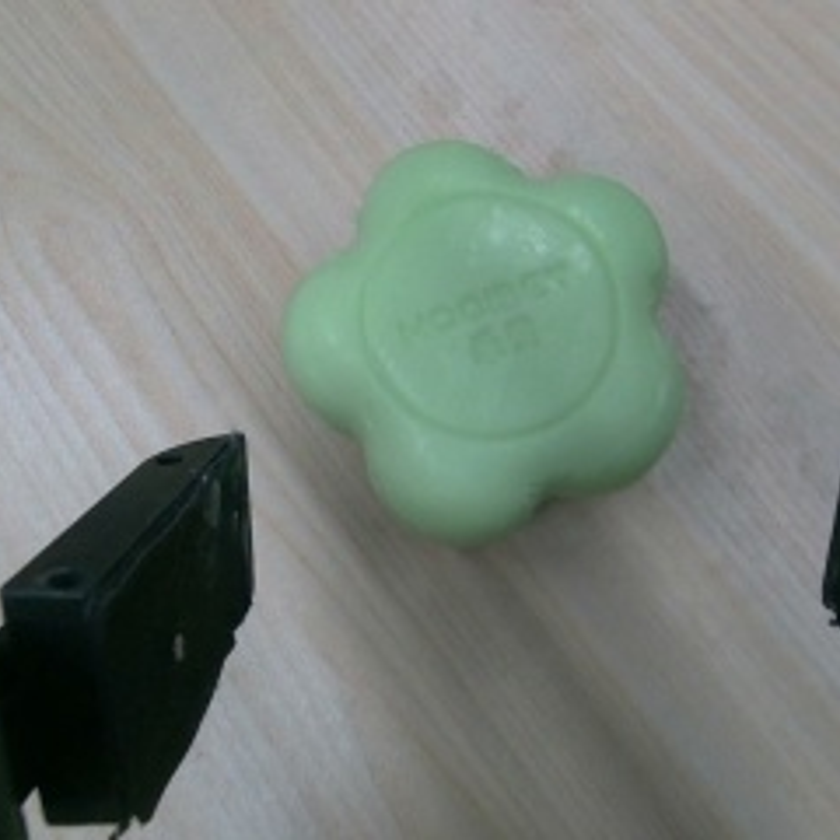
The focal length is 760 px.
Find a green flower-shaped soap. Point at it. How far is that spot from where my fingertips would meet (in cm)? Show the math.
Where the fingertips would meet: at (524, 463), depth ≈ 11.2 cm
Green flower-shaped soap: at (477, 355), depth ≈ 11.5 cm
Ahead = object depth - fingertip depth = 11.5 - 11.2 = 0.3 cm
Right of the fingertips ≈ -0.7 cm
Down from the fingertips ≈ -1.6 cm
Straight-line distance = √(ahead² + right² + down²) = √(0.3² + (-0.7)² + (-1.6)²) = 1.8 cm
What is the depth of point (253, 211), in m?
0.16
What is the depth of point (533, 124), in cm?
16.0
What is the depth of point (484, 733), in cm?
13.9
